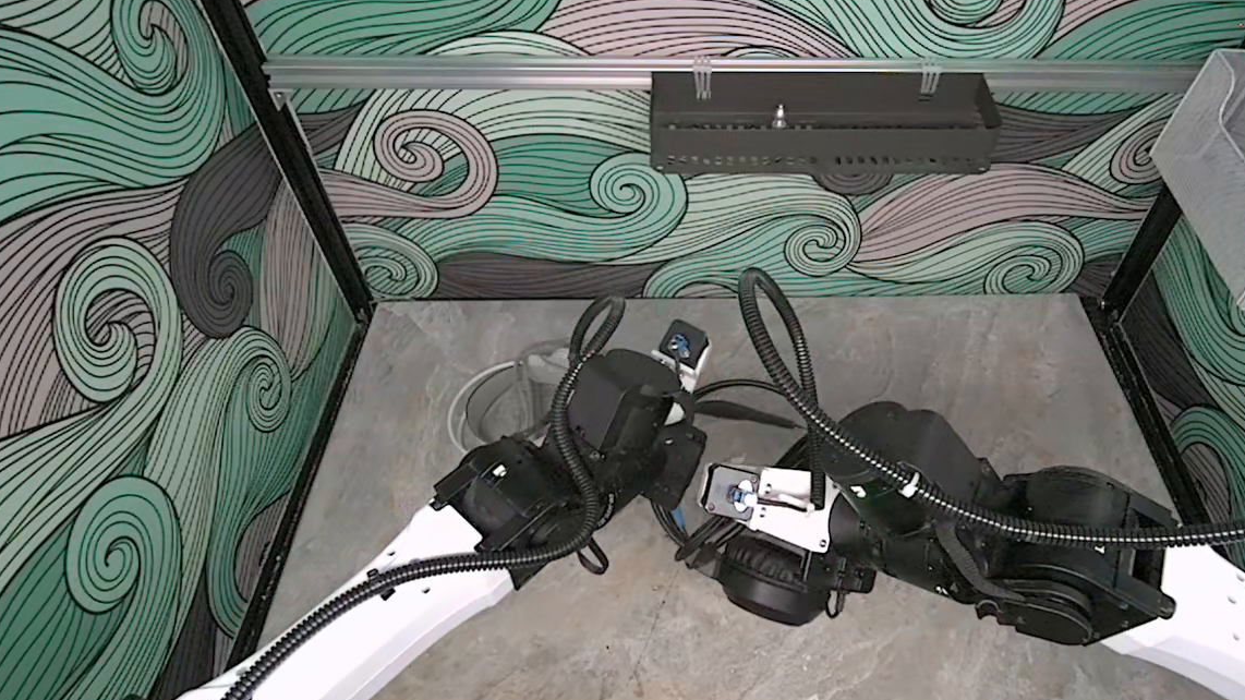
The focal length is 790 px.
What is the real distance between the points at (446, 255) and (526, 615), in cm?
57.9
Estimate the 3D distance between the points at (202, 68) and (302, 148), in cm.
17.7
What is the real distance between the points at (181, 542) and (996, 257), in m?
1.153
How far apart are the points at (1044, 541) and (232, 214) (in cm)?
96.5
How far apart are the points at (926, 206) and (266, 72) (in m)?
0.898
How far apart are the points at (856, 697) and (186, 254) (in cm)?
87.8
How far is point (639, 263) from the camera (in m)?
1.226
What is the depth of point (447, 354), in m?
1.183
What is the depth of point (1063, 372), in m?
1.172
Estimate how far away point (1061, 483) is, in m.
0.427
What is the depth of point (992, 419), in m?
1.115
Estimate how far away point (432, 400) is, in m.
1.124
